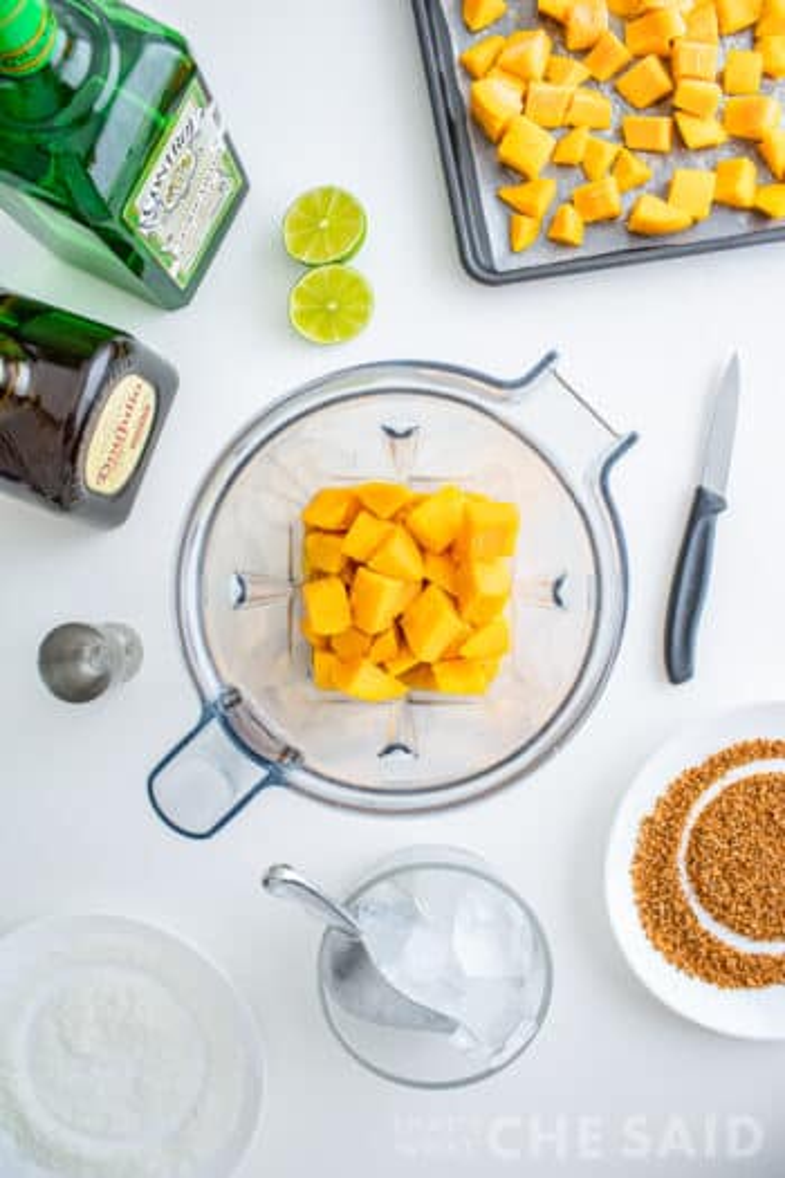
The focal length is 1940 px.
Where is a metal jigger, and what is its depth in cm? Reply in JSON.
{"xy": [88, 660], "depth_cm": 99.4}
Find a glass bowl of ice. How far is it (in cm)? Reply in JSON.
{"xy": [438, 970], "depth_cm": 101.5}
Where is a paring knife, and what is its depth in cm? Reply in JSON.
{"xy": [703, 532], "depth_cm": 101.2}
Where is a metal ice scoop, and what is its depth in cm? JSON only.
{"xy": [353, 961], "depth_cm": 101.5}
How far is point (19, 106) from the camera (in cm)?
84.8
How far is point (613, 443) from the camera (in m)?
0.991
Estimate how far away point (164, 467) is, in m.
1.024
